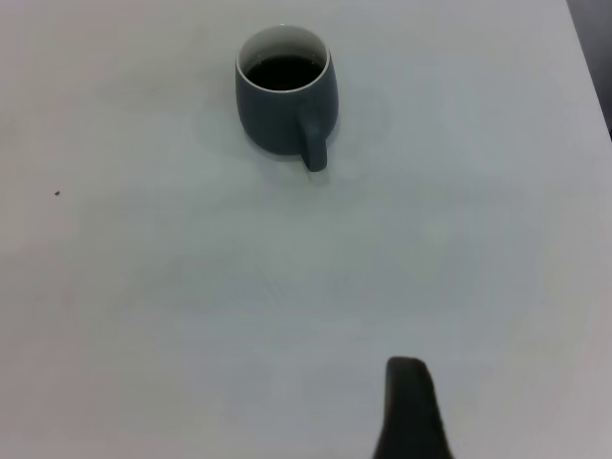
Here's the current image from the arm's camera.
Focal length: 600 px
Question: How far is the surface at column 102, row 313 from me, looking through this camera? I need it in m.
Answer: 0.507

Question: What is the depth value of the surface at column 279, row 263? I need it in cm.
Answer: 53.1

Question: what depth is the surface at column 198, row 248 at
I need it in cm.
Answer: 53.7

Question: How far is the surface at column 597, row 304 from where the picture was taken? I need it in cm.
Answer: 51.5

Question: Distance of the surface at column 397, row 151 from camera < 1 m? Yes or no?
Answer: Yes.

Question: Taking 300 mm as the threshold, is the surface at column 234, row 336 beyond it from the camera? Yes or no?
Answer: Yes.

